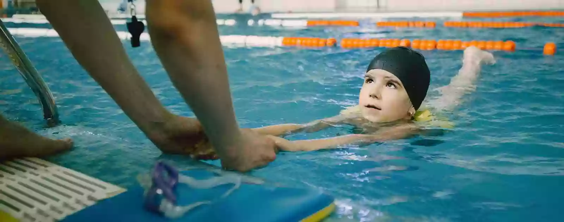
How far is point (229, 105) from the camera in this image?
60.9 inches

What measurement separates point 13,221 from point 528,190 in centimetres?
186

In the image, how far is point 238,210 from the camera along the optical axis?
1.46 metres

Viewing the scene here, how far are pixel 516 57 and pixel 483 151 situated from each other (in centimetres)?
315

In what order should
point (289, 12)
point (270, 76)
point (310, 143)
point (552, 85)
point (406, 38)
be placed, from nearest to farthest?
point (310, 143), point (552, 85), point (270, 76), point (406, 38), point (289, 12)

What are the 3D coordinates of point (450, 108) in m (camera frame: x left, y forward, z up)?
(-1.14, 3.42, 0.02)

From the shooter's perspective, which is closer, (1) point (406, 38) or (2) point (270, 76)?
(2) point (270, 76)

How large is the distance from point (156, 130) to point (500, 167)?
1.53 meters

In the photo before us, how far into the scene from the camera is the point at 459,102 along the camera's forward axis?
11.6 ft

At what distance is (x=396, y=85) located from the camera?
283cm

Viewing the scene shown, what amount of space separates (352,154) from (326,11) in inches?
417

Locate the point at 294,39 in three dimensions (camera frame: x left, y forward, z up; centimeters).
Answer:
(-18, 716, 100)

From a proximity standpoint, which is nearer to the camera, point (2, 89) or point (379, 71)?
point (379, 71)

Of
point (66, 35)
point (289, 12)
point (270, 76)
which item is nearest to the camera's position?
point (66, 35)

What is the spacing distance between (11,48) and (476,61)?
3833 millimetres

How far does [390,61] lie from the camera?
2.84 metres

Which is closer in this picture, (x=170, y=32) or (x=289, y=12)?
(x=170, y=32)

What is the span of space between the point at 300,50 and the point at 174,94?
9.09ft

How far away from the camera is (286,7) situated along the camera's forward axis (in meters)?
14.4

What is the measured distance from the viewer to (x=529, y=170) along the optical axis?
7.45 feet

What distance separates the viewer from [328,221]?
61.4 inches

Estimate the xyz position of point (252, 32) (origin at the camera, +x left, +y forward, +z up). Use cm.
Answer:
(55, 928, 144)

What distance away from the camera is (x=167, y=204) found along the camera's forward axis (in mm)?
1440
